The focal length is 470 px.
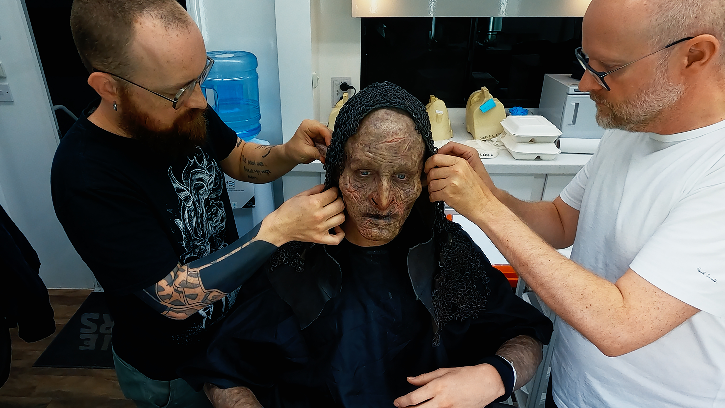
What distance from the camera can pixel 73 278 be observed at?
313 cm

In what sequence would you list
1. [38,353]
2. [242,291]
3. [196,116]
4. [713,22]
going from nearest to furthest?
1. [713,22]
2. [196,116]
3. [242,291]
4. [38,353]

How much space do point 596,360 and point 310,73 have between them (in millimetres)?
1919

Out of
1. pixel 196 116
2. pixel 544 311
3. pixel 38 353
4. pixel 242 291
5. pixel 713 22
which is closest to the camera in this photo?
pixel 713 22

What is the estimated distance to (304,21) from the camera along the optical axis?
7.82ft

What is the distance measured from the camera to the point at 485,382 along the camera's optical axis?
107cm

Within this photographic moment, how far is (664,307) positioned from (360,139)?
0.67m

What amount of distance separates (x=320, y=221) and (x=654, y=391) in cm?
84

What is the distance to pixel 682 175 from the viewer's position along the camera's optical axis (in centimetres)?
100

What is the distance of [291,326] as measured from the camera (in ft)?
3.91

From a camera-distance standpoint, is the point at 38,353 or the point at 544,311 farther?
the point at 38,353

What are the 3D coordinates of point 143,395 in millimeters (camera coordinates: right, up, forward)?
(-618, -539, 1298)

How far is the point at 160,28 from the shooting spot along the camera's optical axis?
99 centimetres

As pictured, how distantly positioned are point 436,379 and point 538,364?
1.03 ft

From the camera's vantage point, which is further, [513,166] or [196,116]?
[513,166]

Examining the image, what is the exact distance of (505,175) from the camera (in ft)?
8.87

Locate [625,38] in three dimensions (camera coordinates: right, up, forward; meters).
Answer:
(0.51, 0.32, 0.94)

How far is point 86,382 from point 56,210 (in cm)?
184

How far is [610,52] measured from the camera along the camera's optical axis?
3.19 ft

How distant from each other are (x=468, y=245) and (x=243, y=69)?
1961mm

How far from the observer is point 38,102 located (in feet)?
8.68

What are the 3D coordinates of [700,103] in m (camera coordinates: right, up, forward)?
(0.68, 0.20, 0.98)

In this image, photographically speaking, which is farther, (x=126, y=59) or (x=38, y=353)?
(x=38, y=353)
